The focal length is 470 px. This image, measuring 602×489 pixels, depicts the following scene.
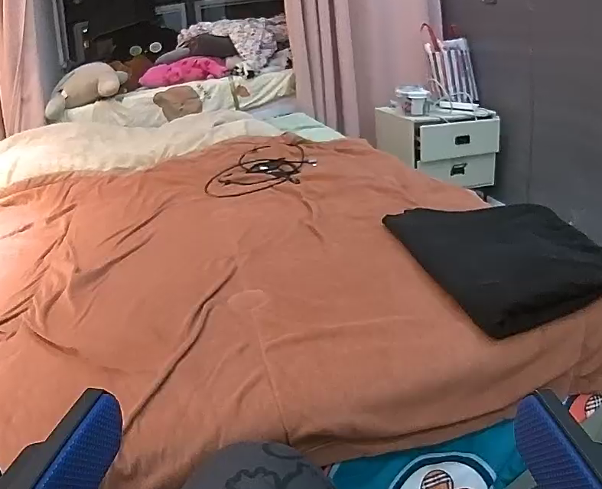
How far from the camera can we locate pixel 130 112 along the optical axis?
5.874ft

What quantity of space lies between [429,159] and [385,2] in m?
0.759

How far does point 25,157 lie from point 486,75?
1837 millimetres

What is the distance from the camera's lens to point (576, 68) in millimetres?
1463

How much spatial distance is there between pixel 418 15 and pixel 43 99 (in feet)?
5.498

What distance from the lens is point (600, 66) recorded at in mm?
1356

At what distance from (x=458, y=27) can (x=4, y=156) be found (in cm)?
194.0

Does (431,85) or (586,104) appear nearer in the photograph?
(586,104)

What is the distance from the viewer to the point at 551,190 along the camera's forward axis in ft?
5.723

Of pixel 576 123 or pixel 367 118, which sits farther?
pixel 367 118

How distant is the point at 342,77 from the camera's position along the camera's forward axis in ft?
6.463

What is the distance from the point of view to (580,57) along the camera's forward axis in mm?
1431

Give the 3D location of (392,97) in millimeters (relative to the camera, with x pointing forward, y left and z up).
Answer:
(2075, -411, 669)

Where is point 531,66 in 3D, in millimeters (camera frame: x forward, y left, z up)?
(1660, -918, 719)

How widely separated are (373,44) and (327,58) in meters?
0.227

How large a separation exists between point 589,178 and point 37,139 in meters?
1.951

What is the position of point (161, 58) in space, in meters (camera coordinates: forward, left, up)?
(1.989, 0.639, 0.843)

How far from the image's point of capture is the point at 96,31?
1909 millimetres

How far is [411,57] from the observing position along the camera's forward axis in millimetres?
2050

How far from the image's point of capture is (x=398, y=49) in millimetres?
2015
